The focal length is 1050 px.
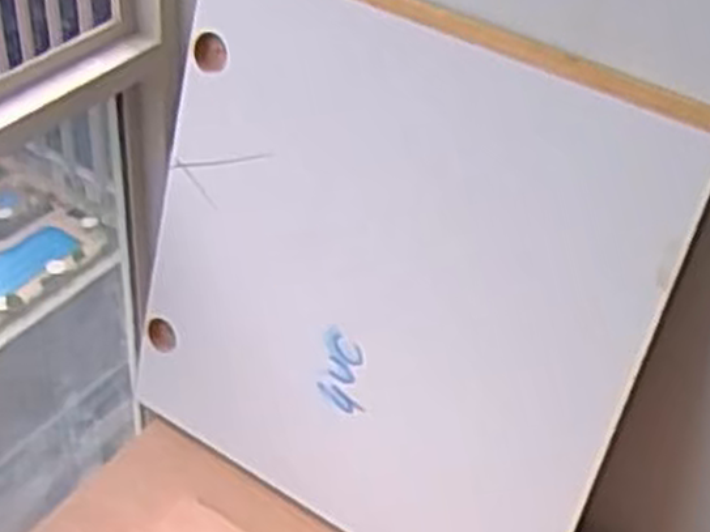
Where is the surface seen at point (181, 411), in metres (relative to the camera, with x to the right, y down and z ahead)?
(-0.169, 0.140, 1.030)

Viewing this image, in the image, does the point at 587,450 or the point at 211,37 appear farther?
the point at 211,37

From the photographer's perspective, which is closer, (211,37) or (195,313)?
(211,37)

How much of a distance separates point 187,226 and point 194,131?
0.096 m

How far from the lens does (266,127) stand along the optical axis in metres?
0.869

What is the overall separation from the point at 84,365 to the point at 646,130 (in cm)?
73.4

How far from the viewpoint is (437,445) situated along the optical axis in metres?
0.873

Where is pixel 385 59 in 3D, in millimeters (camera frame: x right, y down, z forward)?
(23, -156, 789)

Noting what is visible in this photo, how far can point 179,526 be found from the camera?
3.148 ft

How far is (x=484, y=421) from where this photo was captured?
83.8cm

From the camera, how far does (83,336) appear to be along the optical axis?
3.919ft

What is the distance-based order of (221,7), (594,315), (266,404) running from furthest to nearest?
(266,404) > (221,7) > (594,315)

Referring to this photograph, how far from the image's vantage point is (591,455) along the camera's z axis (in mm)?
793

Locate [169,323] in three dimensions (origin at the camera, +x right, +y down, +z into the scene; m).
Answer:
(-0.178, 0.055, 1.011)

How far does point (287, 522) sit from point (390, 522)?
0.103 m

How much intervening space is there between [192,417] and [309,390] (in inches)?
5.77

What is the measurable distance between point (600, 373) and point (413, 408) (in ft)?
0.568

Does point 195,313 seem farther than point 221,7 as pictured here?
Yes

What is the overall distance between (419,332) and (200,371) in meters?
0.257

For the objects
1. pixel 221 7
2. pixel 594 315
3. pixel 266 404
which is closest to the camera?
pixel 594 315

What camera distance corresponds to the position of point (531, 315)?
791 millimetres

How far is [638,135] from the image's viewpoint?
701 millimetres

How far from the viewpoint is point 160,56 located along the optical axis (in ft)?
3.235
